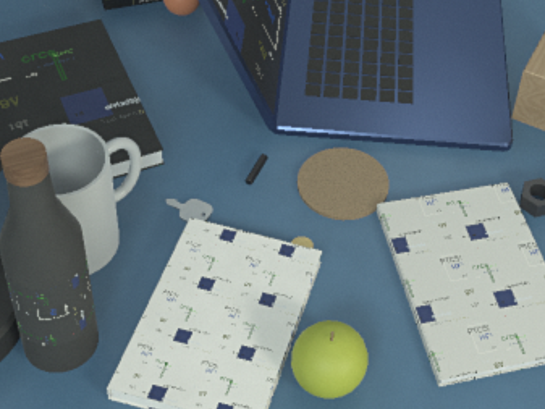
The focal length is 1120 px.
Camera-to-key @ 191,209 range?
~1053 mm.

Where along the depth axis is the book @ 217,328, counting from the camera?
~954 mm.

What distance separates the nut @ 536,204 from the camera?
~1044 mm.

